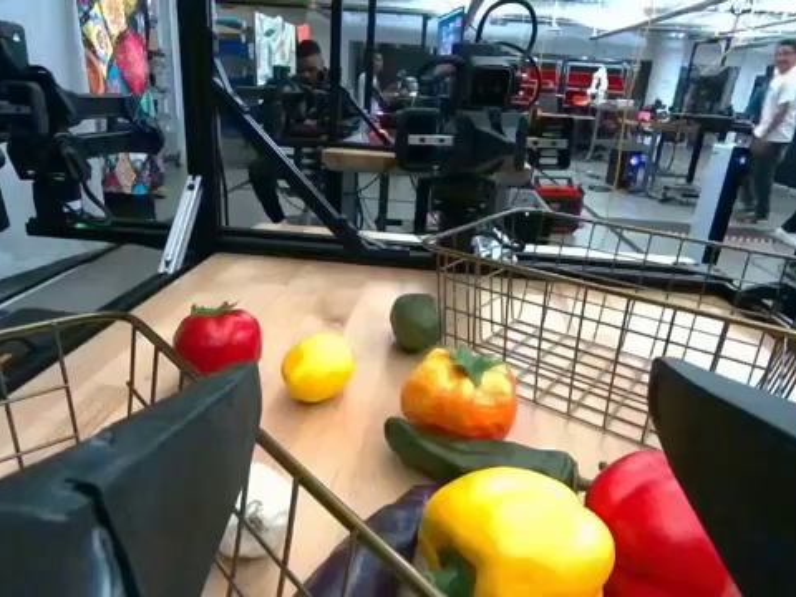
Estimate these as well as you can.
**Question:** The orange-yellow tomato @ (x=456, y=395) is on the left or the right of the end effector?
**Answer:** right

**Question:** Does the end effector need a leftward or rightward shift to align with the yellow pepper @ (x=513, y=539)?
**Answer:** right

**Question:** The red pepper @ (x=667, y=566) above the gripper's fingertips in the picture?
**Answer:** no

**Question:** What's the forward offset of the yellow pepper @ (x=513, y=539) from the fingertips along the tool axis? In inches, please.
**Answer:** 3.3

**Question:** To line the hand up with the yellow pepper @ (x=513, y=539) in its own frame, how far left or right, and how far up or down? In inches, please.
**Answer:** 1.6 right / 4.9 down

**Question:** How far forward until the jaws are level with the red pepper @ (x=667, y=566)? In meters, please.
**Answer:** 0.090

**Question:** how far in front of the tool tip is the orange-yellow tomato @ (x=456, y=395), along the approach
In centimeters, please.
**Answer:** 23.3

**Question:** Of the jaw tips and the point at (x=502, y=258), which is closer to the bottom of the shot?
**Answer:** the jaw tips

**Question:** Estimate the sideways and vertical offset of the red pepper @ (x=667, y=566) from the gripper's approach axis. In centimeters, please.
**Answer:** 11.3 right / 14.4 down

